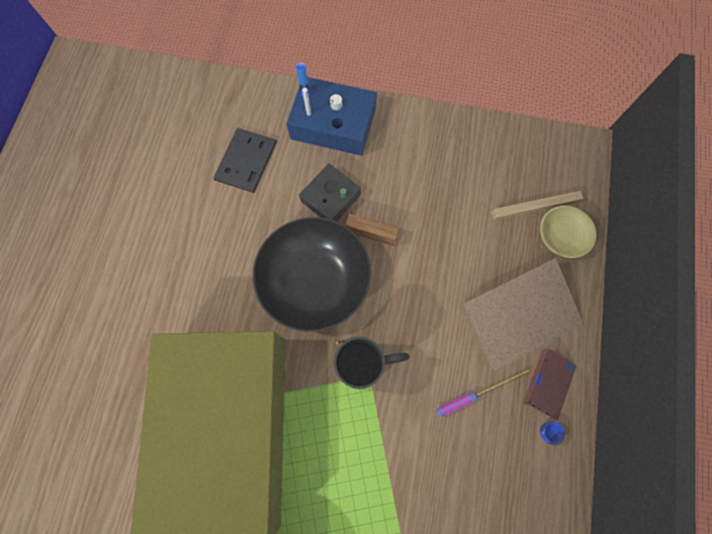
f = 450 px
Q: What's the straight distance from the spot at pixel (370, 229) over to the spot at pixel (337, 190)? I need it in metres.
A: 0.085m
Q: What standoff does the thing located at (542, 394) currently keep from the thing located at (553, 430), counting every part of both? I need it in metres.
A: 0.006m
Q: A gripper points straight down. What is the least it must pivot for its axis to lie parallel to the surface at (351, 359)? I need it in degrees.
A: 90°
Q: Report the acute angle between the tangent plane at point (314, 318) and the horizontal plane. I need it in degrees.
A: 44°
